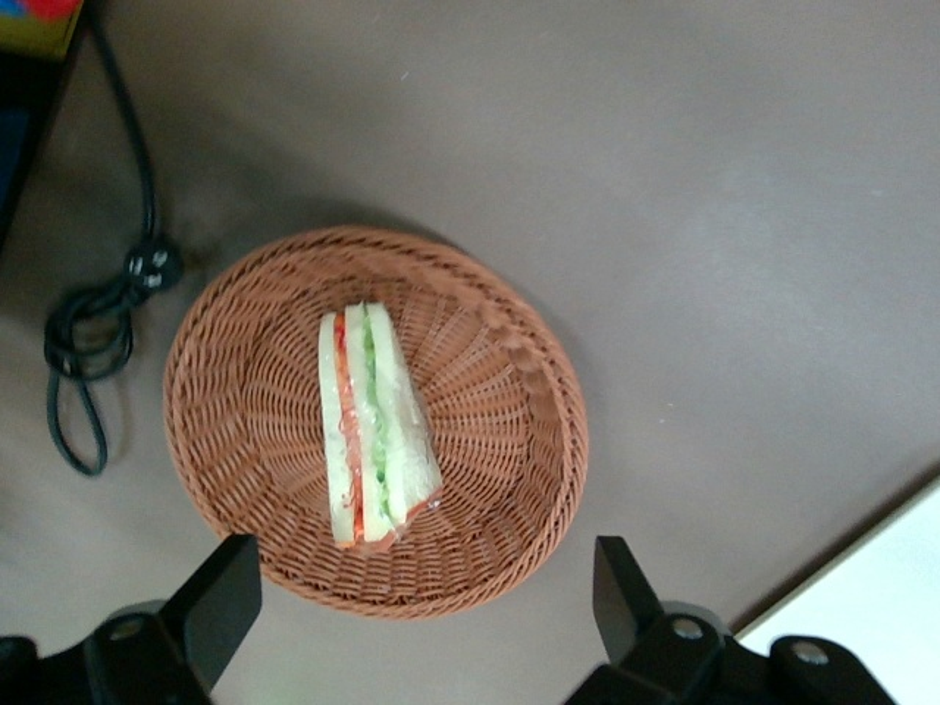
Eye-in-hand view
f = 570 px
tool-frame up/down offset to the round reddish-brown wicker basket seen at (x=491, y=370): Up 0.6 cm
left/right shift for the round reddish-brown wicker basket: Right 2.5 cm
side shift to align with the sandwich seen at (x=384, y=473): Left 3.9 cm
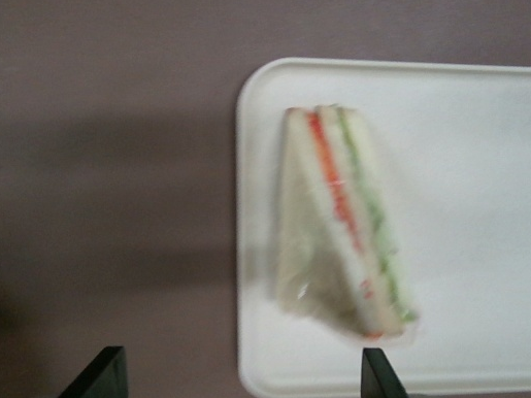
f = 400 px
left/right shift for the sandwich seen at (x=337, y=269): Right 5.8 cm
